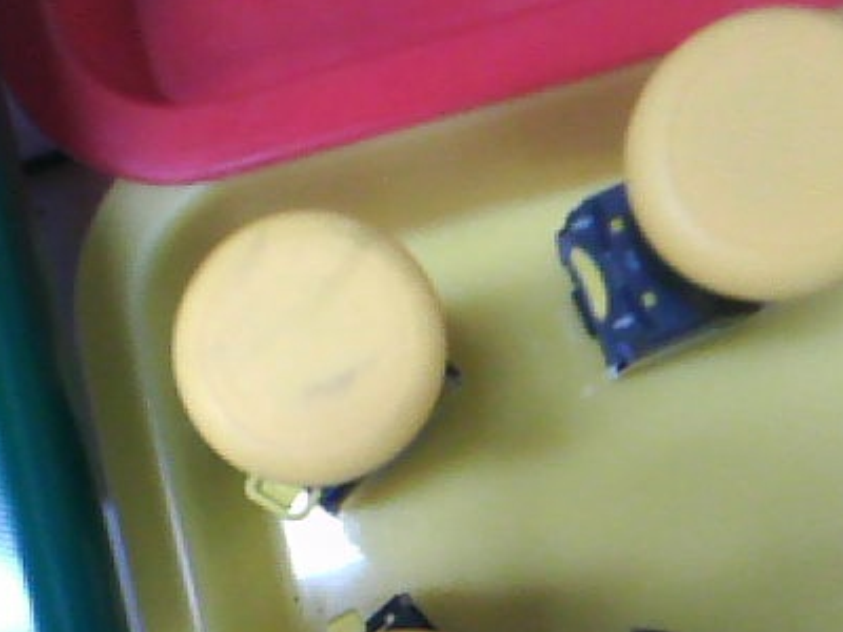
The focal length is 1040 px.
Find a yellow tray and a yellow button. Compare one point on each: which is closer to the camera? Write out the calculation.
Yellow tray: pixel (791, 496), depth: about 20.9 cm
Yellow button: pixel (776, 131), depth: about 13.9 cm
Depths: 13.9 < 20.9
Closer to the camera: yellow button
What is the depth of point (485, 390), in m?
0.22
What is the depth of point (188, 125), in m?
0.19
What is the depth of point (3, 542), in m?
0.15
